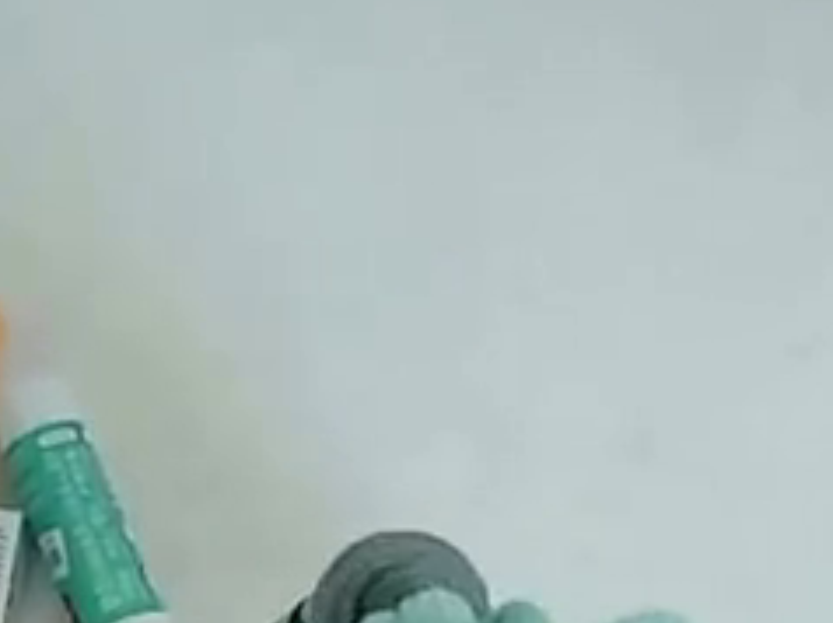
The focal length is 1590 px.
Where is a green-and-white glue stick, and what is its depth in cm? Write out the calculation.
Location: (61, 481)
Edge pixels: (46, 564), (130, 529)
Size in the image = √((130 − 46)² + (564 − 529)²) = 91 px
Physical size ≈ 1.9 cm
Depth = focal length × physical size / size in the image = 1590 × 1.9 / 91 = 33.2 cm
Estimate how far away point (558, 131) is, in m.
0.385
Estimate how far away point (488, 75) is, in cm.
38.9
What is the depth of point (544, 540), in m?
0.357
